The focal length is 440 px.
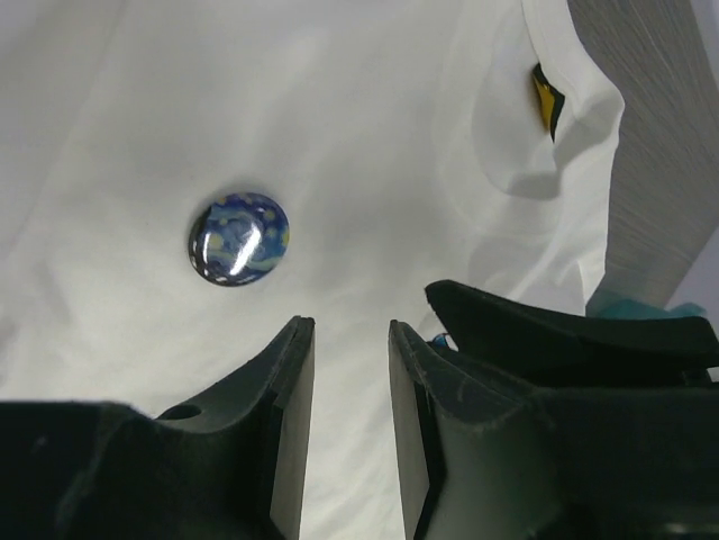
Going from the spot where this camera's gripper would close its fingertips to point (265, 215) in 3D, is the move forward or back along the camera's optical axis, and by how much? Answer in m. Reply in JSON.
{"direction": "forward", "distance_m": 0.038}

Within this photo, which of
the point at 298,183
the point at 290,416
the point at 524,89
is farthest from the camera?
the point at 524,89

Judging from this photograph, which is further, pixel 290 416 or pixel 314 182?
pixel 314 182

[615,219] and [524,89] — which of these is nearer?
[524,89]

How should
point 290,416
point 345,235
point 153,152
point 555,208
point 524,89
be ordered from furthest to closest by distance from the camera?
point 555,208, point 524,89, point 345,235, point 153,152, point 290,416

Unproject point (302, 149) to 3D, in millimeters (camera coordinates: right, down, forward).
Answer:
(-24, -52, 187)

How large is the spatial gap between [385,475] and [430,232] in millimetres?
230

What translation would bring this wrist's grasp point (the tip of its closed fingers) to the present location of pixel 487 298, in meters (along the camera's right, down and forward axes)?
(0.057, -0.007, 0.039)

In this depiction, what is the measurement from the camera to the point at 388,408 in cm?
33.4

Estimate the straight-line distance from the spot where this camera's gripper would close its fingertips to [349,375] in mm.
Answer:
144

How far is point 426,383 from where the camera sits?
0.293 feet

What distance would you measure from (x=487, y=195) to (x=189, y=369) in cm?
20.3

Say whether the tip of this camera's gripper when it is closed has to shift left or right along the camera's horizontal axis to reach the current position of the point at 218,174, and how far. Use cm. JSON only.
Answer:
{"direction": "left", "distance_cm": 5.1}

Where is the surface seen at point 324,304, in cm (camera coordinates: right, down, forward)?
(-2.0, 1.7, 24.0)

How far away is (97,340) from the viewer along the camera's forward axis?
6.68 inches

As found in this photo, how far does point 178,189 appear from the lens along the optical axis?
16.3 centimetres

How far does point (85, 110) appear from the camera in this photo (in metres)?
0.134

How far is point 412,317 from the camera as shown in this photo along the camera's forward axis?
0.297 m

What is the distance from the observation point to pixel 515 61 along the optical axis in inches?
9.45

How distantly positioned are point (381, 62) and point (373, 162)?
0.145ft

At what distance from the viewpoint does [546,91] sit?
262mm

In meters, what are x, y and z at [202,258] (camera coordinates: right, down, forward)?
(-0.065, -0.006, 0.181)

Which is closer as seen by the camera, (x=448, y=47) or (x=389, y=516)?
(x=448, y=47)

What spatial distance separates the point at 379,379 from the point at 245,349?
11.9 centimetres

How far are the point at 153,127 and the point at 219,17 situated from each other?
0.042 meters

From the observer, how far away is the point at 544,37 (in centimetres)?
24.3

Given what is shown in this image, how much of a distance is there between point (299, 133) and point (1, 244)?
0.110 meters
